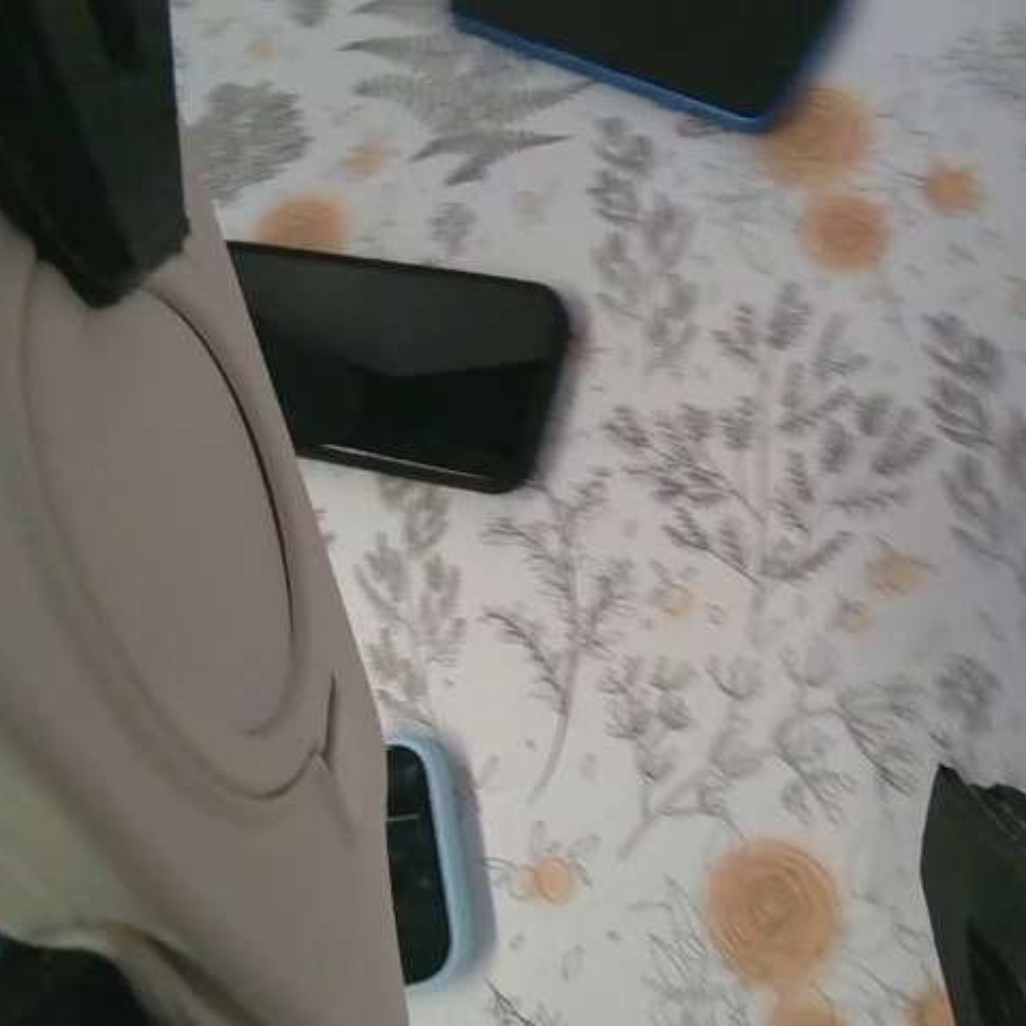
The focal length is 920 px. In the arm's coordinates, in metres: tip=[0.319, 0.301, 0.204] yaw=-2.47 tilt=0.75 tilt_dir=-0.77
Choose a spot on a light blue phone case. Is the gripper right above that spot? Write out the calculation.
Light blue phone case: pixel (460, 909)
Spot straight below the gripper: (711, 820)
Error right in the image ~ -0.076 m
Error up in the image ~ -0.026 m
Image right, in the arm's axes = (cos(yaw), sin(yaw)) = (cos(-2.47), sin(-2.47)) = (-0.783, -0.622)
Image up, in the arm's axes = (-sin(yaw), cos(yaw)) = (0.622, -0.783)
Move = error right * image right + error up * image up = -0.076 * (-0.783, -0.622) + (-0.026) * (0.622, -0.783) = (0.043, 0.068) m
Goal = tip + move = (0.319, 0.301) + (0.043, 0.068) = (0.362, 0.369) m
Length of the move = sqrt(0.043**2 + 0.068**2) = 0.080 m
Lined up (within 0.02 m)? 0.080 >= 0.02, so no
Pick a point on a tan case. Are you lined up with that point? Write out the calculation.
Tan case: pixel (20, 614)
Spot straight below the gripper: (711, 820)
Error right in the image ~ -0.031 m
Error up in the image ~ 0.016 m
Image right, in the arm's axes = (cos(yaw), sin(yaw)) = (cos(-2.47), sin(-2.47)) = (-0.783, -0.622)
Image up, in the arm's axes = (-sin(yaw), cos(yaw)) = (0.622, -0.783)
Move = error right * image right + error up * image up = -0.031 * (-0.783, -0.622) + 0.016 * (0.622, -0.783) = (0.034, 0.007) m
Goal = tip + move = (0.319, 0.301) + (0.034, 0.007) = (0.353, 0.308) m
Length of the move = sqrt(0.034**2 + 0.007**2) = 0.035 m
Lined up (within 0.02 m)? 0.035 >= 0.02, so no
